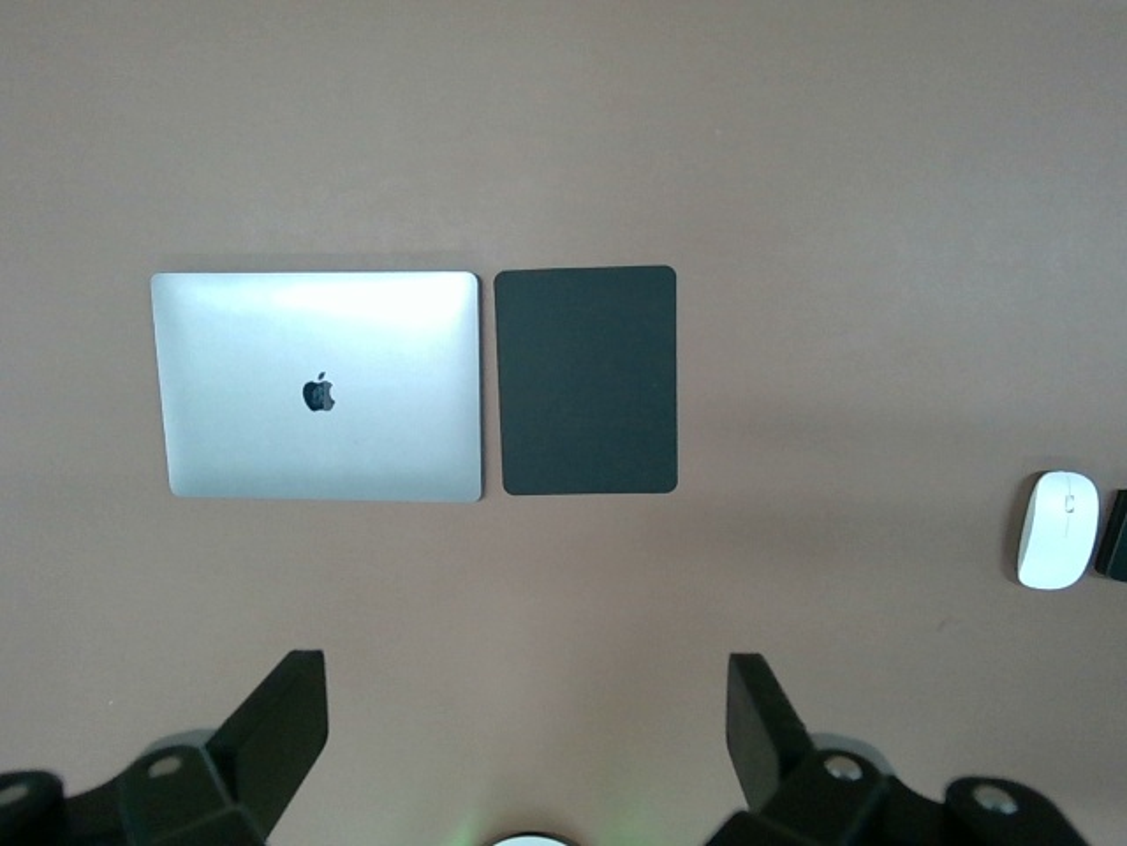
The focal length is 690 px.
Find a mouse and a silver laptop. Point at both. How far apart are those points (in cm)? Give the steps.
Mouse: pixel (1062, 519), depth ≈ 61.2 cm
Silver laptop: pixel (314, 386), depth ≈ 63.1 cm
Gap across the image ≈ 69.4 cm
Depth gap = 63.1 - 61.2 = 1.9 cm
Total distance = √(gap across the image² + depth gap²) = √(69.4² + 1.9²) = 69.4 cm
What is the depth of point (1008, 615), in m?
0.654
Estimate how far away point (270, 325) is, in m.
0.624
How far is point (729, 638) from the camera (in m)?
0.667
